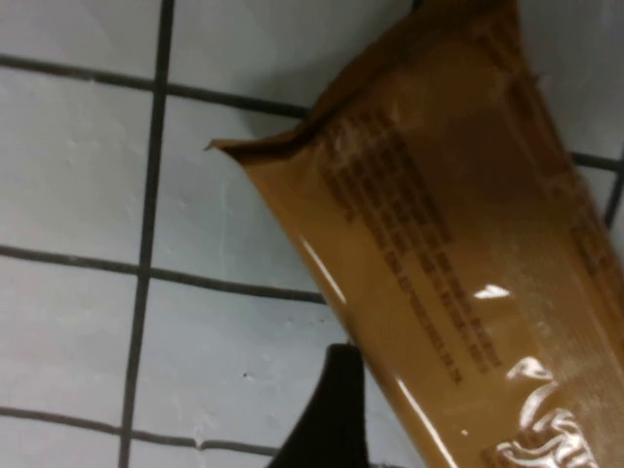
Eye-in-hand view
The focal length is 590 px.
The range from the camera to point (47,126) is 133mm.
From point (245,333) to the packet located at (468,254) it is 57mm.
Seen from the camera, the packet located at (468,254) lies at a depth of 128mm.
